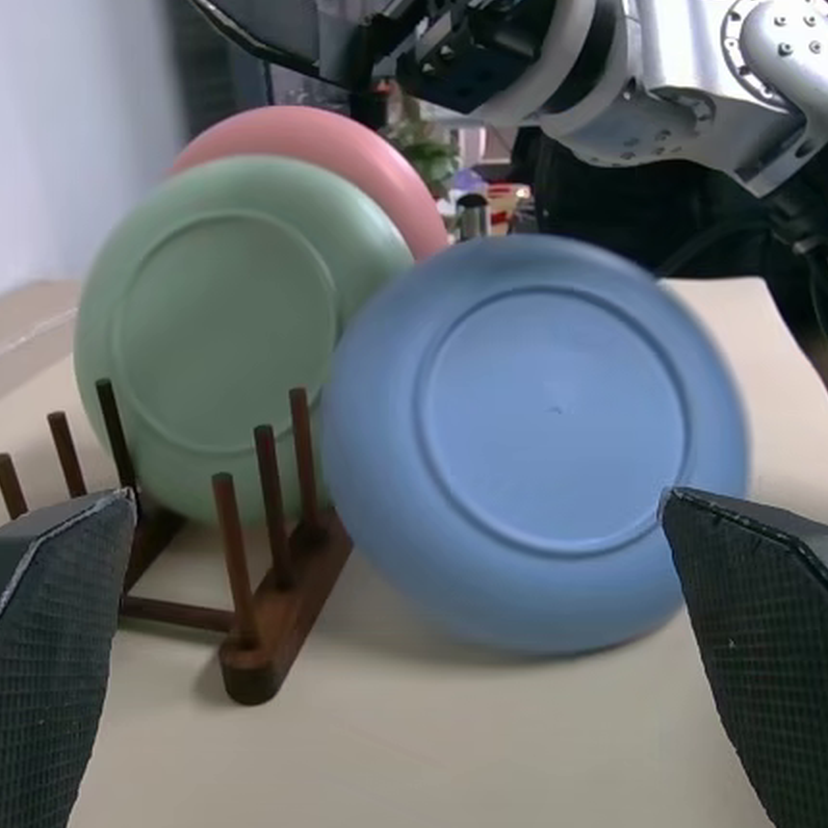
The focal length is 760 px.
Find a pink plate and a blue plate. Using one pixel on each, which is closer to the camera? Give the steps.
Pink plate: pixel (320, 137), depth ≈ 39.3 cm
Blue plate: pixel (522, 395), depth ≈ 30.6 cm
Depths: 30.6 < 39.3
Closer: blue plate
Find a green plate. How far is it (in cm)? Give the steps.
Position in the image: (222, 291)
Edges: (145, 491), (300, 162)
Size in pixels = √((300 − 145)² + (491 − 162)²) = 364 px
Real size ≈ 17.9 cm
Depth = focal length × real size / size in pixels = 760 × 17.9 / 364 = 37.4 cm
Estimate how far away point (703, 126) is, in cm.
29.0
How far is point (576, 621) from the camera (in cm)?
27.9
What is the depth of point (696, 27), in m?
0.275
